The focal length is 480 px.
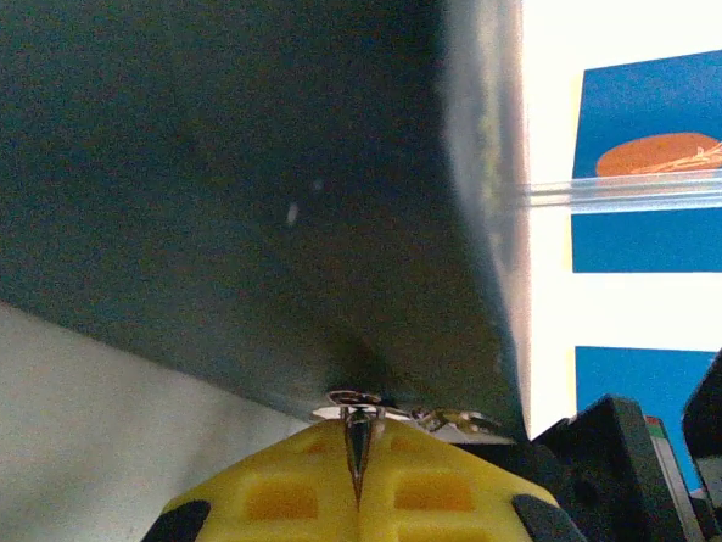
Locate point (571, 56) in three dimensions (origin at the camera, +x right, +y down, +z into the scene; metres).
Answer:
(0.214, -0.218, 0.483)

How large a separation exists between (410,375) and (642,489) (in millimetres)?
70

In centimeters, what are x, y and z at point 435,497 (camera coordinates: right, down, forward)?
(1.1, 3.4, 7.2)

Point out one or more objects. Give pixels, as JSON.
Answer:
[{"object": "key", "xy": [354, 406]}]

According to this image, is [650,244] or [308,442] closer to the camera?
[308,442]

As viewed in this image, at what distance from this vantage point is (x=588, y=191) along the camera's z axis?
0.74 metres

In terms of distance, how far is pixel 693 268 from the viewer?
0.68m

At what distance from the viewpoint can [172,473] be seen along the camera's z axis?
0.353 feet

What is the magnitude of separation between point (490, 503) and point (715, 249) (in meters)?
0.79

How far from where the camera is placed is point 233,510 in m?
0.06

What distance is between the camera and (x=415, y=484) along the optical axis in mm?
72

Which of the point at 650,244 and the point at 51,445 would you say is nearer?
the point at 51,445

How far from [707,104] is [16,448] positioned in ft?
2.22

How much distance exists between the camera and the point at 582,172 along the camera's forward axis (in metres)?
0.71

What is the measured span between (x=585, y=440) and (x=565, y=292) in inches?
25.80

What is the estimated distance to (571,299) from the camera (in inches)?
28.52

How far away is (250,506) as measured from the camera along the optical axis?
0.212ft

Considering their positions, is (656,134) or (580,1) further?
(656,134)
